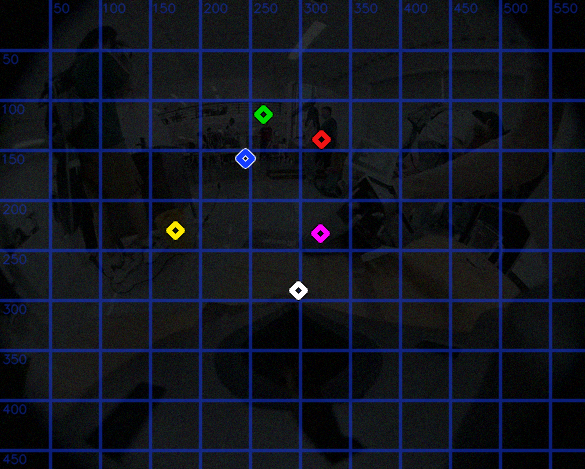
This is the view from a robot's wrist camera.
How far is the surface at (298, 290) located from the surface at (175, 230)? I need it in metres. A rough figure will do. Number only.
1.0
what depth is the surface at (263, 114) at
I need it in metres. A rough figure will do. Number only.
4.5
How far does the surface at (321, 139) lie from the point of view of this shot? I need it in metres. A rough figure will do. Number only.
2.4
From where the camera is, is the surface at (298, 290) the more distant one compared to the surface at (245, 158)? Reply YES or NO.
NO
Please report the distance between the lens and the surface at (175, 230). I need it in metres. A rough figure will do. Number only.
0.7
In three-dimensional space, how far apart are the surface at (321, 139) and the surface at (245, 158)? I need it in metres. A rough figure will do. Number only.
2.1
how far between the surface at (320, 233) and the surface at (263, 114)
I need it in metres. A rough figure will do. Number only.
6.6
